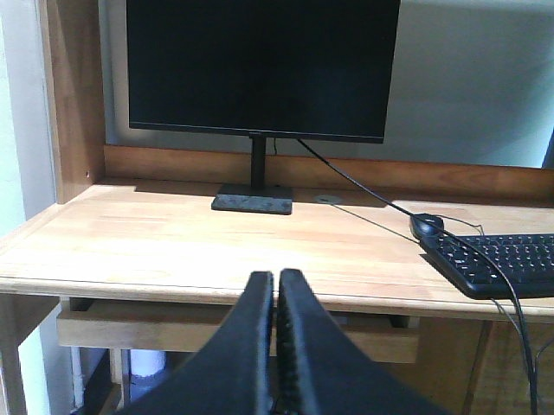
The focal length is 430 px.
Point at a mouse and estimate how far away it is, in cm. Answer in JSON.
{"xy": [426, 226], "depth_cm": 81.9}
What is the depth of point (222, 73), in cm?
87.3
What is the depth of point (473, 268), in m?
0.66
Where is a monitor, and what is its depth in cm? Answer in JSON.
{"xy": [260, 65], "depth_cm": 86.6}
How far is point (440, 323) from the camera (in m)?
0.68
